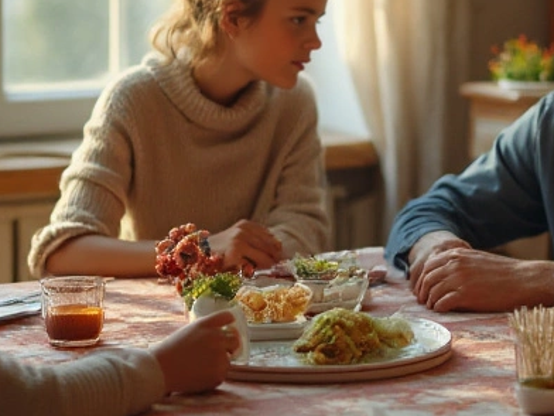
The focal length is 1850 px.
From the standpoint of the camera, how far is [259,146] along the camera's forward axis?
10.2 feet

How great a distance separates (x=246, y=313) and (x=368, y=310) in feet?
0.92

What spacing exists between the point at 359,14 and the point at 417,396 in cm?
221

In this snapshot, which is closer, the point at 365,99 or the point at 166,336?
the point at 166,336

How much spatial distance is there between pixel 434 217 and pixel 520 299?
0.49 metres

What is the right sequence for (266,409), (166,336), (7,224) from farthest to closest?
(7,224) → (166,336) → (266,409)

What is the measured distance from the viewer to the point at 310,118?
10.4 ft

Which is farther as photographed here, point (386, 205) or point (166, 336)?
point (386, 205)

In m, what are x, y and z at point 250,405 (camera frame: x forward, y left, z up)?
(2.02, 0.03, -0.21)

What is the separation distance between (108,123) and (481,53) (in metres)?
1.64

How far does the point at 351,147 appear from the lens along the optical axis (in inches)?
165

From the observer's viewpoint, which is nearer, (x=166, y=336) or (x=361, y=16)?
(x=166, y=336)

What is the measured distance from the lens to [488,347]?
7.51ft

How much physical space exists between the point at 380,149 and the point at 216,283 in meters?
1.89

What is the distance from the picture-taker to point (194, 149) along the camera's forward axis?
305cm

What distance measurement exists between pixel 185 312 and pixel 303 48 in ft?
2.20

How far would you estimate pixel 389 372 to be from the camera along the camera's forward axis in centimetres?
213

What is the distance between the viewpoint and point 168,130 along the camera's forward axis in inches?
120

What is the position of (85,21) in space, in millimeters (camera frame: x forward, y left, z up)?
(4207, 433, 421)

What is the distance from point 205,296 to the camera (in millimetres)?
2335

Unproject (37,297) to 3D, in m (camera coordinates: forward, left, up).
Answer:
(2.60, 0.33, -0.12)

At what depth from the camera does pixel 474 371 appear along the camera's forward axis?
2.16 m

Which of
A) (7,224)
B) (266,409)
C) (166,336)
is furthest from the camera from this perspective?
(7,224)
